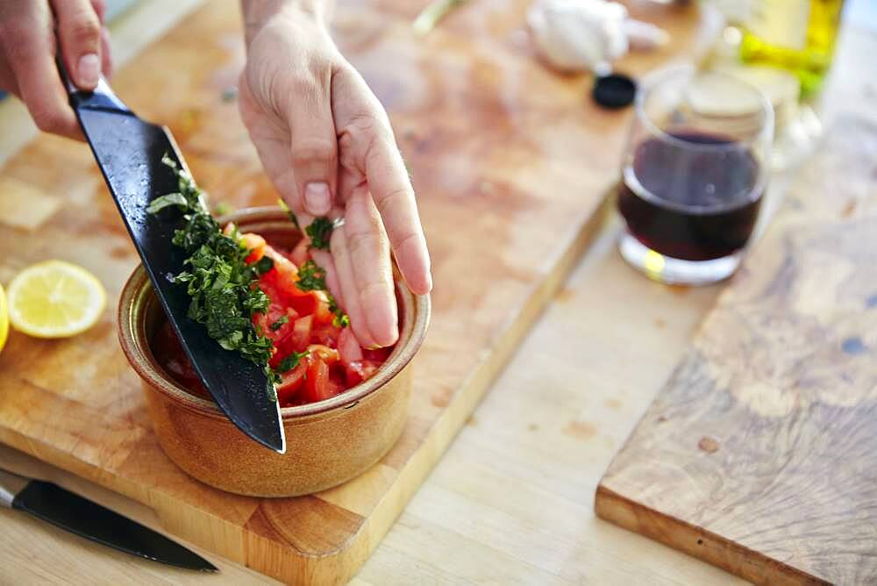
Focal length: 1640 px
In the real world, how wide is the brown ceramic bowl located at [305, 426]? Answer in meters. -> Somewhere near 0.123 meters.
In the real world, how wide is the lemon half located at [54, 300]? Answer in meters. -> Somewhere near 0.050 meters.
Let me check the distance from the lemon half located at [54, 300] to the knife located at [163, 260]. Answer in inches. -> About 4.4 inches apart.
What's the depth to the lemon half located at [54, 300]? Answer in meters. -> Around 0.829 meters.
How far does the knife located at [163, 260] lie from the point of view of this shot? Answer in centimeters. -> Close to 74.5 centimeters.
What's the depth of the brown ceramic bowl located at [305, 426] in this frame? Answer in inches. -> Roughly 28.2 inches from the viewpoint.
